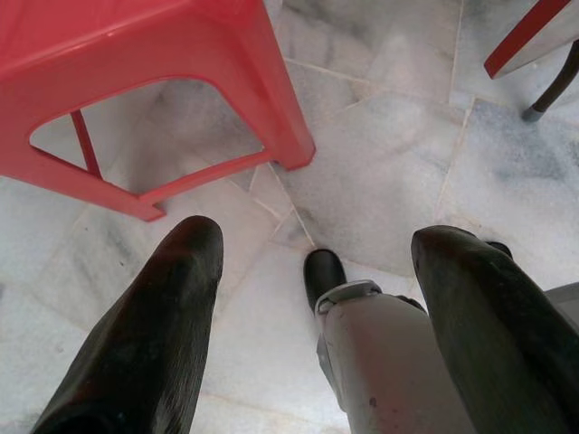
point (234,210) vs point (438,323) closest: Point (438,323).
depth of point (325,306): 297 mm.
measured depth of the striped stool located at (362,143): No striped stool in view.
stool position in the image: (137,54)
